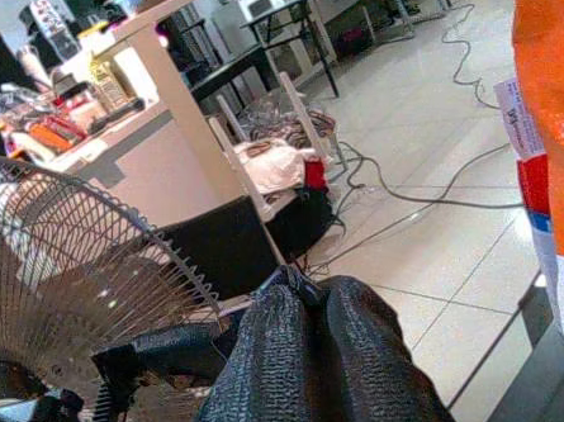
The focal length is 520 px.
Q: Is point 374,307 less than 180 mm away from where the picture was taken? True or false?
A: true
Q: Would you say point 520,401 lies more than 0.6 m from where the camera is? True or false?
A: false
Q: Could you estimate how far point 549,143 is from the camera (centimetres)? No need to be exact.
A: It's 23 cm away.
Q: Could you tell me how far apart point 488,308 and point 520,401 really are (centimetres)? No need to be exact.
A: The distance is about 64 cm.
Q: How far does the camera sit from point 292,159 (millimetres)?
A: Somewhere near 1513 mm.
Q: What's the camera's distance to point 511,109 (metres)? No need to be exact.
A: 0.30 m.
